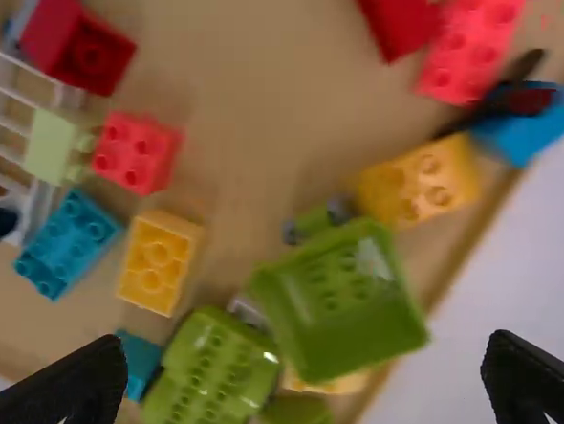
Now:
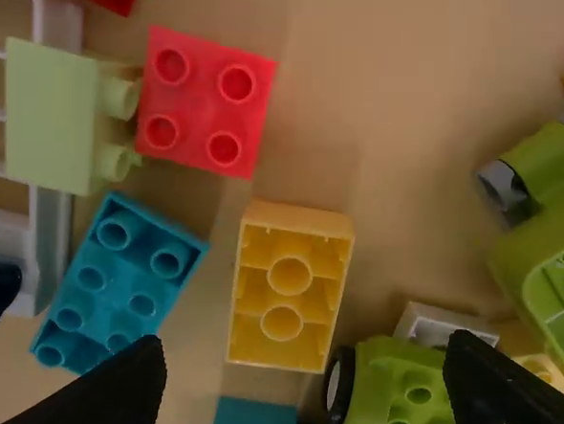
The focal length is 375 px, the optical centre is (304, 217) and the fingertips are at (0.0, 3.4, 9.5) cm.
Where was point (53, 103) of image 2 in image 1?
[50, 140]
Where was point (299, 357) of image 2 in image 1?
[156, 304]
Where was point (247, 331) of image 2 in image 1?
[132, 282]
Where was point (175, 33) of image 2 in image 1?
[119, 116]
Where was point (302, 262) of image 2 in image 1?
[165, 248]
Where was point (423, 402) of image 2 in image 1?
[218, 347]
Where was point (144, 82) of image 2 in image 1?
[100, 137]
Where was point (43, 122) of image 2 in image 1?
[44, 147]
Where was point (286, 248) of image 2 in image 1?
[158, 238]
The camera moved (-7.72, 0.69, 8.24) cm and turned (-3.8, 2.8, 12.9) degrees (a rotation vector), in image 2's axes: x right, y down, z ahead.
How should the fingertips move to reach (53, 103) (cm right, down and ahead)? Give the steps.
Match in image 1: (50, 140)
Lens distortion: small
With the camera's turn undone = (50, 140) rotated by (3.8, -2.8, -12.9) degrees = (5, 175)
Disparity in y = 175 − 103 = 72 px
Pixels from centre = 175 − 217 = -42 px
Depth = (focal length × move down − pixels from centre × move ahead) / disparity = (375 × 0.69 − (-42) × 8.24) / 72 = (258.75 − (-346.08)) / 72 = 604.83 / 72 = 8.4 cm
Right of the camera = (x − centre x) × depth / focal length = (53 − 304) × 8.4 / 375 = -5.6 cm
Down from the camera = (y − centre y) × depth / focal length = (103 − 217) × 8.4 / 375 = -2.6 cm
Offset = (right, down, depth) − fingertips = (-5.6, -2.6, 8.4) − (0.0, 3.4, 9.5) = (-5.6, -6.0, -1.1) cm
If I closed now, would that point be between the fingertips? no
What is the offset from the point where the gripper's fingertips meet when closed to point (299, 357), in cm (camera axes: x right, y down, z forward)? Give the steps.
Match in image 1: (156, 304)
Lens distortion: small
With the camera's turn undone = (156, 304) rotated by (3.8, -2.8, -12.9) degrees = (158, 313)
Disparity in x = 158 − 299 = -141 px
Pixels from centre = 158 − 304 = -146 px
Depth = (focal length × move right − pixels from centre × move ahead) / disparity = (375 × (-7.72) − (-146) × 8.24) / (-141) = (-2895 − (-1203.04)) / (-141) = -1691.96 / (-141) = 12.0 cm
Right of the camera = (x − centre x) × depth / focal length = (299 − 304) × 12.0 / 375 = -0.2 cm
Down from the camera = (y − centre y) × depth / focal length = (357 − 217) × 12.0 / 375 = 4.5 cm
Offset = (right, down, depth) − fingertips = (-0.2, 4.5, 12.0) − (0.0, 3.4, 9.5) = (-0.2, 1.1, 2.5) cm
If I closed now, would that point be between the fingertips? no
